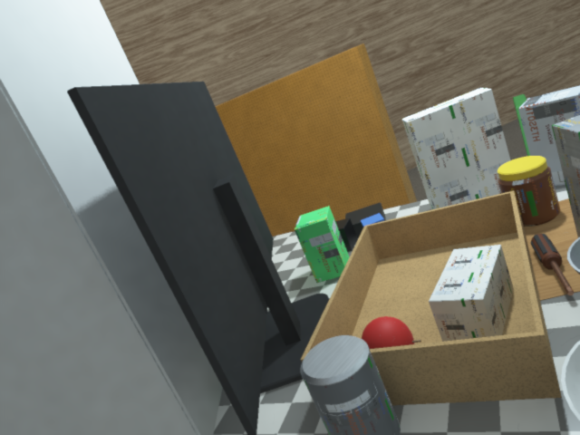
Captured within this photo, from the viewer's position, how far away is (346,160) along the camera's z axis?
2017 millimetres

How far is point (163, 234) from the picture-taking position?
0.41m

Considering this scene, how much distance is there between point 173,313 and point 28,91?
1.051ft

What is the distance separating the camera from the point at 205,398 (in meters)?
0.62

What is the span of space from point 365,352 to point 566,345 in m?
0.24

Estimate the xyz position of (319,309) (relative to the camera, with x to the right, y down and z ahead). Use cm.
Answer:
(5.0, 15.6, 78.1)

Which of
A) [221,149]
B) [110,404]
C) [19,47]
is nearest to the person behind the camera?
[19,47]

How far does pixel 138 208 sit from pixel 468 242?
612 millimetres

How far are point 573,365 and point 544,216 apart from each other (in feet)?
1.33

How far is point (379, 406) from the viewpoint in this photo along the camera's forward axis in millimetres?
456

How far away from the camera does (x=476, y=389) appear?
480 mm

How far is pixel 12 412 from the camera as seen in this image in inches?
21.81

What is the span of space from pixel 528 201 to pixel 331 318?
1.292 feet

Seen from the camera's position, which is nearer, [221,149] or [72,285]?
[72,285]

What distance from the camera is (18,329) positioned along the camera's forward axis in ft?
1.71

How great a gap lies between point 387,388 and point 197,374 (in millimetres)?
259

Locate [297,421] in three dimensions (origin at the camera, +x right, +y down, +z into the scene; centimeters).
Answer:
(0.9, 25.0, 56.5)

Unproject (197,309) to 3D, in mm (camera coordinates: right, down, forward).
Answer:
(-85, 84, 424)

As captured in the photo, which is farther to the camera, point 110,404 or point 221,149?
point 221,149

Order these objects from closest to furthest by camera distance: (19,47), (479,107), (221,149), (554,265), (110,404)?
(19,47), (110,404), (554,265), (221,149), (479,107)

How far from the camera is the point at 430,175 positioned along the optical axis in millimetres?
945

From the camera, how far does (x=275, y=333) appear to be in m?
0.77

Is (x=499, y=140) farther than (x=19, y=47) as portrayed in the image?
Yes
